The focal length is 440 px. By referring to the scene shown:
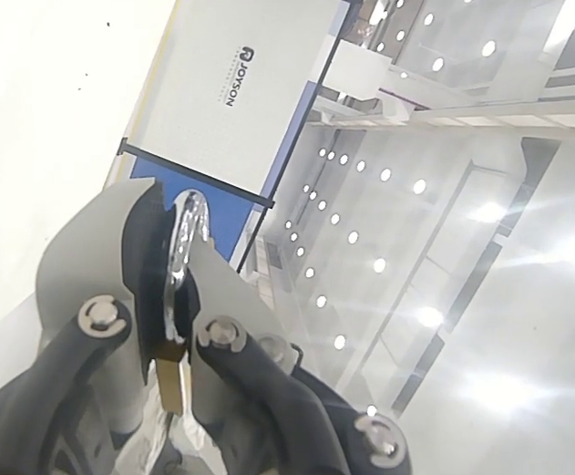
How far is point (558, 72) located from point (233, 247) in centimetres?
361.9

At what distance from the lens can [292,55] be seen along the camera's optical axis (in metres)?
2.919

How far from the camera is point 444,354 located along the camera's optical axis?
5.260 meters

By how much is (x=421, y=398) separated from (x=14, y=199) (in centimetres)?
567.0

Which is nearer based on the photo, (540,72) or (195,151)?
(195,151)

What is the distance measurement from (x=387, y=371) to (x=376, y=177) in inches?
111.89

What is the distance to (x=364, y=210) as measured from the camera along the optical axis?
284.91 inches

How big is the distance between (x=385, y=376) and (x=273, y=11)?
4.758m

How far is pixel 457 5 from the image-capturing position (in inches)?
244.29

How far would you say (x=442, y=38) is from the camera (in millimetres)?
6407

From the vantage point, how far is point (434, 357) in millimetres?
5440

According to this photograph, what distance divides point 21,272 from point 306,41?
9.322 feet

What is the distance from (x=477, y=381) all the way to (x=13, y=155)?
5122 mm

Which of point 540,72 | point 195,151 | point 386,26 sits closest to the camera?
point 195,151

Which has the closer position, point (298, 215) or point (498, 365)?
point (498, 365)

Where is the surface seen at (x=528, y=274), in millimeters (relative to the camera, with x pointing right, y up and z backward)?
(2143, -336, -4507)

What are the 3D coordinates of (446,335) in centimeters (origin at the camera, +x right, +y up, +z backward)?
(170.8, -107.3, -534.4)

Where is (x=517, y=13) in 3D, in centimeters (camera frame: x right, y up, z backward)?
(245.6, 241.9, -521.6)

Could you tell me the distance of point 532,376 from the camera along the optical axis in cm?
422.7

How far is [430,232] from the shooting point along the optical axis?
19.755 feet

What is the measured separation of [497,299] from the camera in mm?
4760

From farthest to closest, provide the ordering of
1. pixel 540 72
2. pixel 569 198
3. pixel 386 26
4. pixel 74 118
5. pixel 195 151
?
pixel 386 26 → pixel 540 72 → pixel 569 198 → pixel 195 151 → pixel 74 118

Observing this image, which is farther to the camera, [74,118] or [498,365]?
[498,365]
